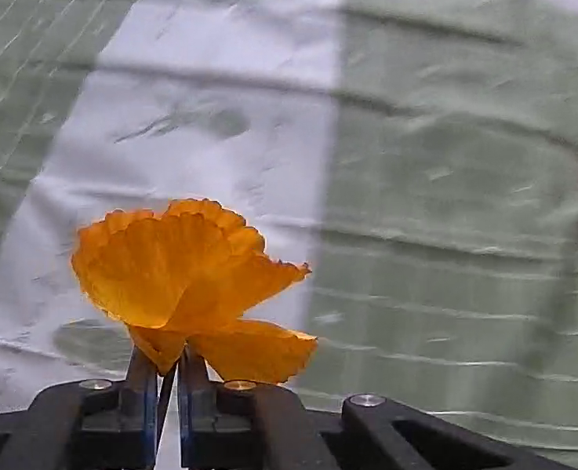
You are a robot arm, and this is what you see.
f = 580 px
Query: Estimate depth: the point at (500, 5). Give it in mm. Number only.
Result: 845
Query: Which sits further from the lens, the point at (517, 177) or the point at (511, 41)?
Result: point at (511, 41)
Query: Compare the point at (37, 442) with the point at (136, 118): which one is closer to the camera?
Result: point at (37, 442)
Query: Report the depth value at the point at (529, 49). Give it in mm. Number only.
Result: 783
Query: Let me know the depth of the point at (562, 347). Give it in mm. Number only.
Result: 508
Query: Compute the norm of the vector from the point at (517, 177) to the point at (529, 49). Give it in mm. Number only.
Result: 276
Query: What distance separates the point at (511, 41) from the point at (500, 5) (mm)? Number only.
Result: 100
